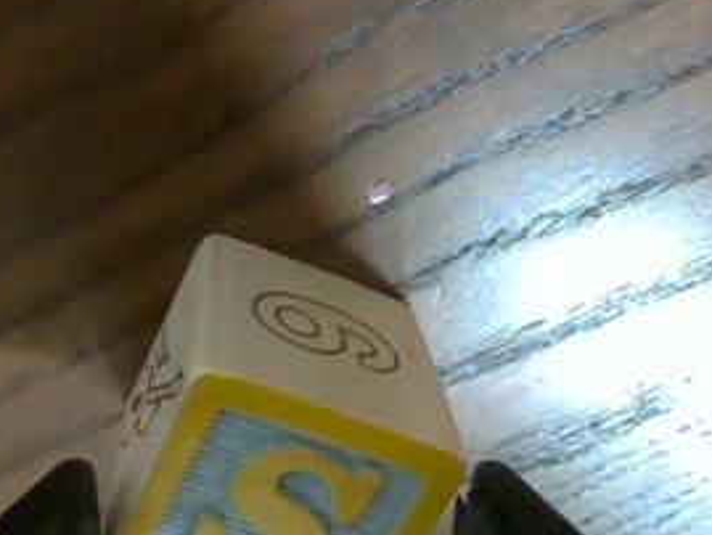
Taking the spot at column 361, row 499 as the reference, the spot at column 33, row 369 is farther away by 0.020 meters.
The vector from the spot at column 398, row 385 to the spot at column 361, row 499 has a length of 0.013 meters.
The spot at column 398, row 385 appears at a camera distance of 0.097 meters.
